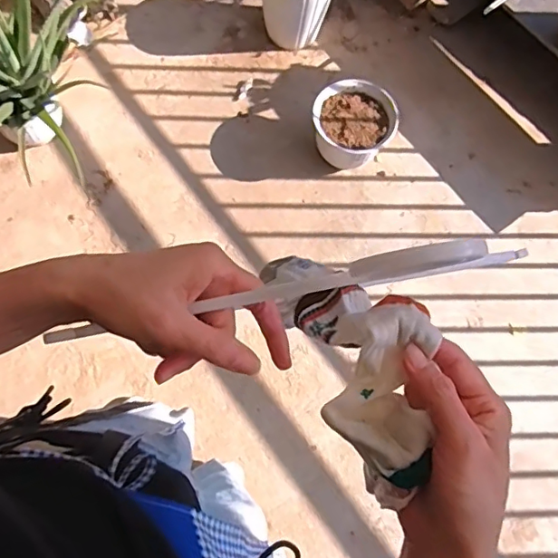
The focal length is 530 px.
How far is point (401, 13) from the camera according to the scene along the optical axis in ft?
5.916

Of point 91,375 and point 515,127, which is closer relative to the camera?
point 91,375

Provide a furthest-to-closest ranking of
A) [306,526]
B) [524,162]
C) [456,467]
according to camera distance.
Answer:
[524,162] > [306,526] > [456,467]

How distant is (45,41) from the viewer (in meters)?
1.400

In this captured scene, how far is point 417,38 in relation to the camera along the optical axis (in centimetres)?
177.9

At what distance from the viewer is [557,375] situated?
151.2 cm

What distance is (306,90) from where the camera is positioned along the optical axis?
1.744 metres

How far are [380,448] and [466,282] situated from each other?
1.353 m

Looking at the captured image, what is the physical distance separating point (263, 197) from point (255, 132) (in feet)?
0.813

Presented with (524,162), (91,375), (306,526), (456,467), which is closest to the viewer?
(456,467)

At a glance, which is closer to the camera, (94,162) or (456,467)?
(456,467)

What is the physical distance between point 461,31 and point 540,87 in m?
0.313

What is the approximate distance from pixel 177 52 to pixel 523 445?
162.1cm

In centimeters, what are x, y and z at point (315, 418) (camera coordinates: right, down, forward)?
(9.6, 36.8, 139.8)

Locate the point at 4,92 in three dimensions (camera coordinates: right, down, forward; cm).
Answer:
(-76.5, -51.7, 144.4)

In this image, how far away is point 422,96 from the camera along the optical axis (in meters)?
1.717

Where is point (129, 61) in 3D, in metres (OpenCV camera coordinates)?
(-0.506, -0.738, 1.773)

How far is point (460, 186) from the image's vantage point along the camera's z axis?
164.4cm

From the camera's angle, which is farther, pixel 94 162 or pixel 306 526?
pixel 94 162

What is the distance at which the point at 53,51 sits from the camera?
143.7cm

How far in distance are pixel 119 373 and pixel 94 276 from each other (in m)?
1.204

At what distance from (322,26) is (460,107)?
0.525 meters

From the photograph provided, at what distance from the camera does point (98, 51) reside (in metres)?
1.781
